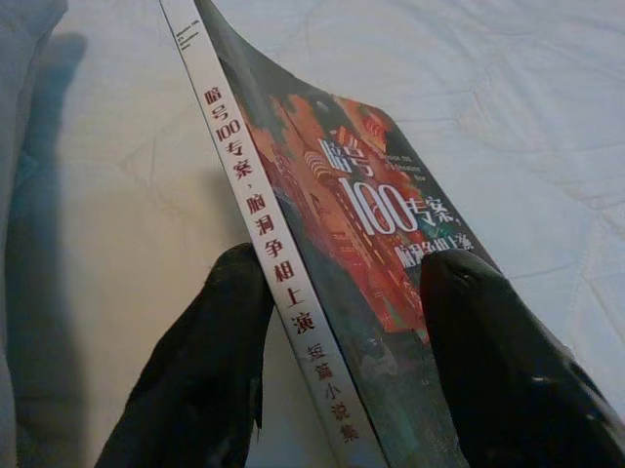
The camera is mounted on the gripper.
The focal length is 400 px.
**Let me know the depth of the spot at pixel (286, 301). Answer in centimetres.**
Maybe 8.0 centimetres.

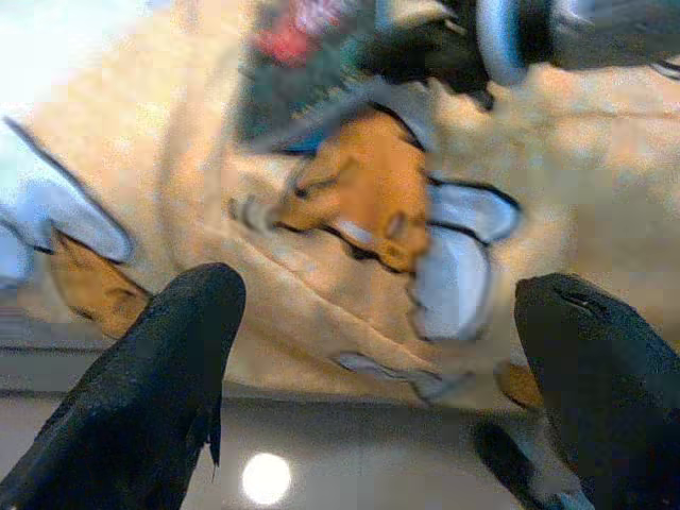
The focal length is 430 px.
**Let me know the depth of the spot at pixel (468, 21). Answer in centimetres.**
Maybe 23.4 centimetres.

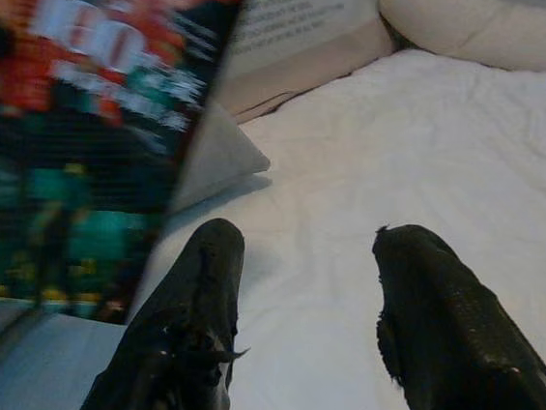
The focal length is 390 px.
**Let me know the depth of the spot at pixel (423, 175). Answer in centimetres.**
Maybe 48.7 centimetres.

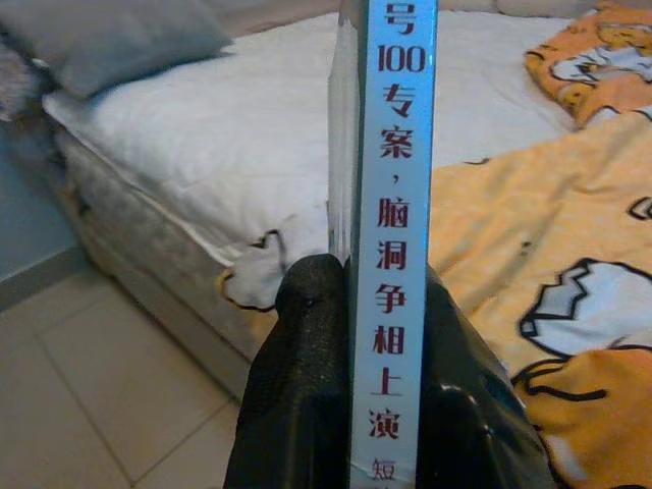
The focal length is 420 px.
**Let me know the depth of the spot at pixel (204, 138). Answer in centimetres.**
Maybe 69.0 centimetres.

